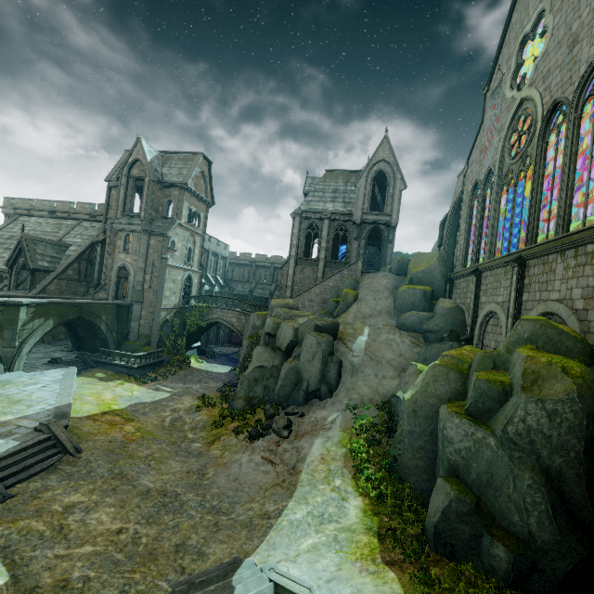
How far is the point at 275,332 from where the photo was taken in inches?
831

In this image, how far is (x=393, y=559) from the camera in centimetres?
899

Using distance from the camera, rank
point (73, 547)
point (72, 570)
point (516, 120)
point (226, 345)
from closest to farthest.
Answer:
point (72, 570)
point (73, 547)
point (516, 120)
point (226, 345)

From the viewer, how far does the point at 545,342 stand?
34.3 feet

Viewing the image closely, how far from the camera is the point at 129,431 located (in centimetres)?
1606

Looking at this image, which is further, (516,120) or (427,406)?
(516,120)

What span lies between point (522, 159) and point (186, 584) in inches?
926

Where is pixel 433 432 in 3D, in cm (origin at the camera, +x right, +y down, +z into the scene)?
(545, 542, 1183)

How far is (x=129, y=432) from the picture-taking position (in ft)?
52.4

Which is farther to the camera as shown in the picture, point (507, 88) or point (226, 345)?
point (226, 345)

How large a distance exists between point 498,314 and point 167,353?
28.5 m

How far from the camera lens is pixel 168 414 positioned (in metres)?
19.7

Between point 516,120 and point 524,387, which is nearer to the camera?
point 524,387

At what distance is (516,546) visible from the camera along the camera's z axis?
777cm

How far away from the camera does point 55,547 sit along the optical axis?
8.69m

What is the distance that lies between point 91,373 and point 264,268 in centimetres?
3393

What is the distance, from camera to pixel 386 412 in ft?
50.3

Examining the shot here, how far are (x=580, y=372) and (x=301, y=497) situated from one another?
1028 cm

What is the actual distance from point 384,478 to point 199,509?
7393 mm

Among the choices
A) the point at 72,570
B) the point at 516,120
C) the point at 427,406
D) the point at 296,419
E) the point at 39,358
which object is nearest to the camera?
the point at 72,570

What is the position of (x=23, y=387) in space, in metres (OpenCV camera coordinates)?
(-16.35, 5.41, 17.77)

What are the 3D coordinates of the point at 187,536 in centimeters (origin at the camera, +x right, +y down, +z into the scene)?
(-363, 791, 980)

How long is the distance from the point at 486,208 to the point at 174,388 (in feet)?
90.7
